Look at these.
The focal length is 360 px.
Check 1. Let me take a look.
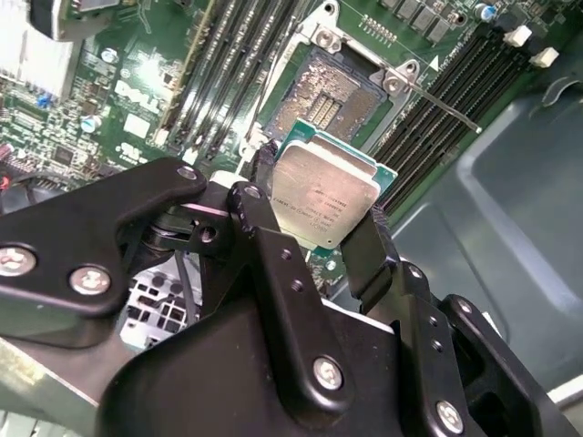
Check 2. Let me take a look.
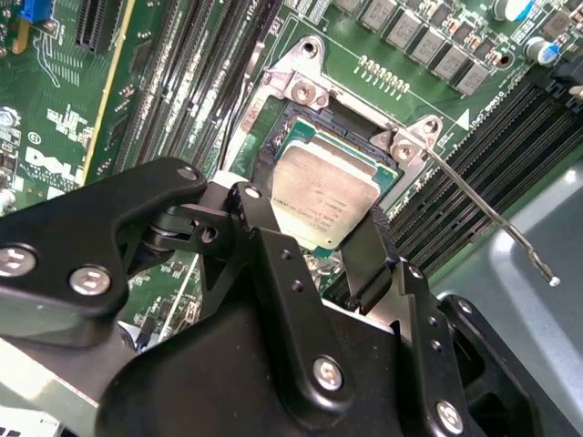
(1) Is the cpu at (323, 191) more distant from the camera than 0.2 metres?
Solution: No
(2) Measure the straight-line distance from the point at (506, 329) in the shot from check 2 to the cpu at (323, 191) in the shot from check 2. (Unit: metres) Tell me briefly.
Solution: It comes to 0.095 metres.
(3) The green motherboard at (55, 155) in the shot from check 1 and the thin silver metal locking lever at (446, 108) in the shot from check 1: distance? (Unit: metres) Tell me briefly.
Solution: ~0.251 metres
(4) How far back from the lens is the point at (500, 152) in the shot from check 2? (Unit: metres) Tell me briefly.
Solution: Roughly 0.143 metres from the viewpoint.
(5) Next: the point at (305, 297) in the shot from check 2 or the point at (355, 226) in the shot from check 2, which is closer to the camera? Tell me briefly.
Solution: The point at (305, 297) in the shot from check 2, I think.
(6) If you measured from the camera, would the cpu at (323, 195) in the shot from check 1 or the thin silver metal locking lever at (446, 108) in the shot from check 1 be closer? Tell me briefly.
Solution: The cpu.
